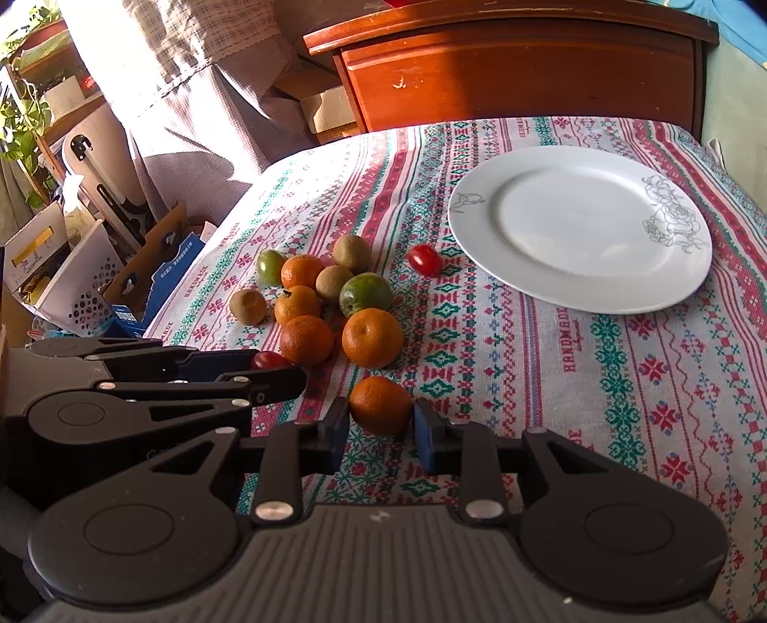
Query: Give your best guess for how wide the small orange fruit seen at <307, 340> is. Answer in a sentence.
Result: From the image, the width of the small orange fruit seen at <307, 340> is estimated at 3.2 cm.
Query: Straight-line distance, the tomato seen at <424, 260> to the small orange fruit seen at <307, 340>? Answer in a sentence.
Result: A straight line from the tomato seen at <424, 260> to the small orange fruit seen at <307, 340> would be 9.2 cm long.
Query: camera to the white plate distance pls
Answer in a sentence.
Result: The distance from the camera to the white plate is 21.9 cm.
Query: distance camera the small orange fruit seen at <307, 340>
Answer in a sentence.
Result: In camera coordinates, the small orange fruit seen at <307, 340> has a depth of 20.0 cm.
